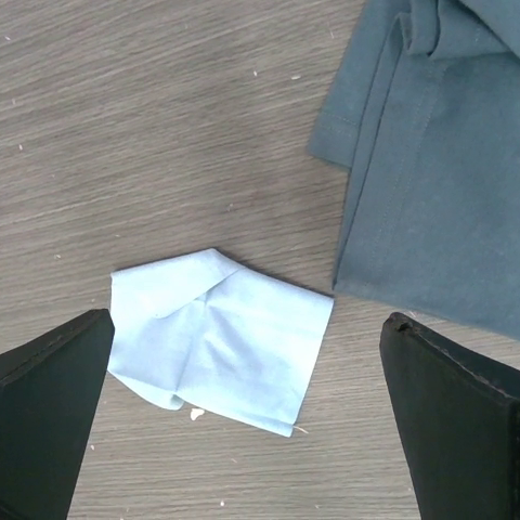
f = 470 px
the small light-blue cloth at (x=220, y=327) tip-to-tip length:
5 inches
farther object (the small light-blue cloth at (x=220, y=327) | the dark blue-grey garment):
the small light-blue cloth
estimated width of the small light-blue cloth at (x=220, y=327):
3 inches
